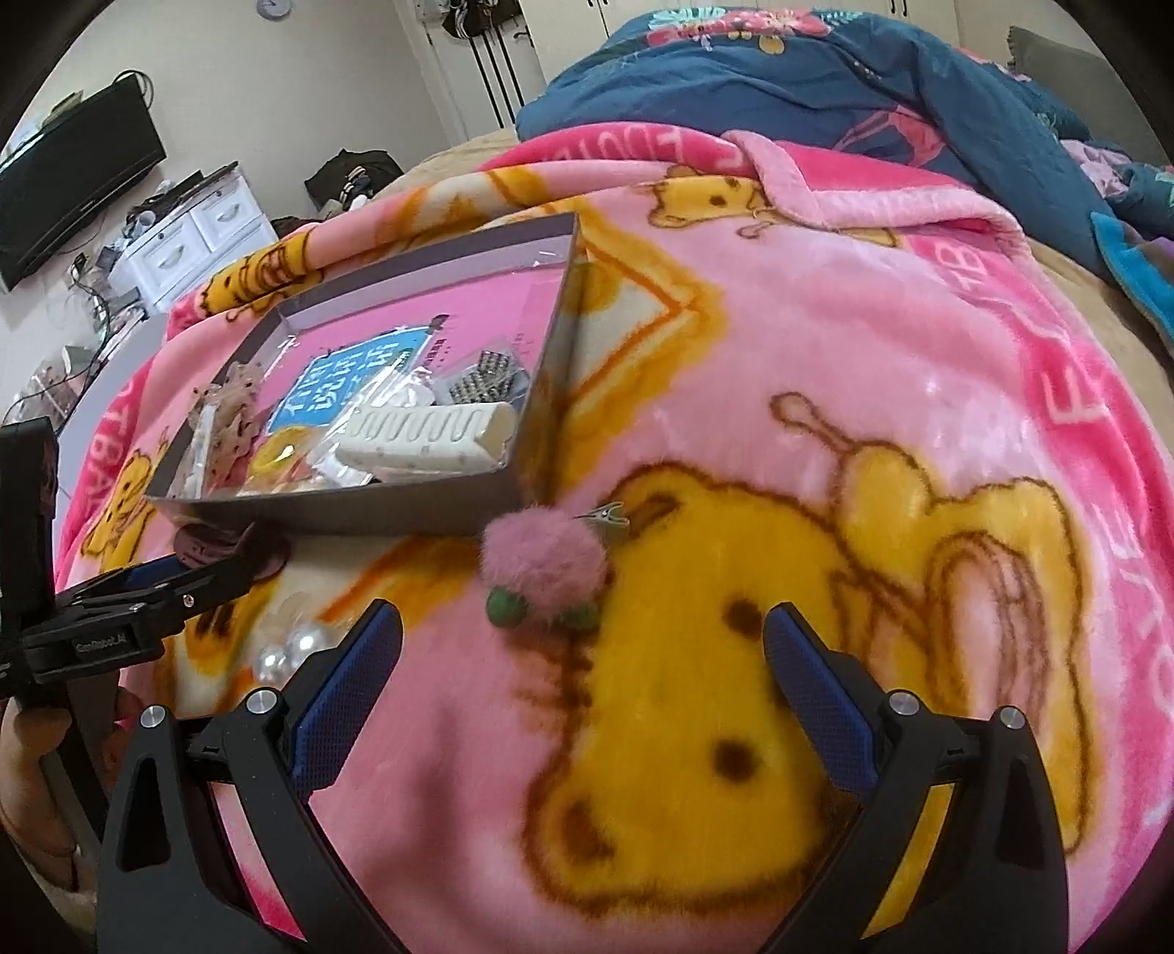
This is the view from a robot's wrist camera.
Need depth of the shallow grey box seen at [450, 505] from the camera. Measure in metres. 0.156
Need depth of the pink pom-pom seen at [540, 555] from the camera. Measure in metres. 0.129
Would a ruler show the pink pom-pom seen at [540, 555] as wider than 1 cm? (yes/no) yes
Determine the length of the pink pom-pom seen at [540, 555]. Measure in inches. 1.5
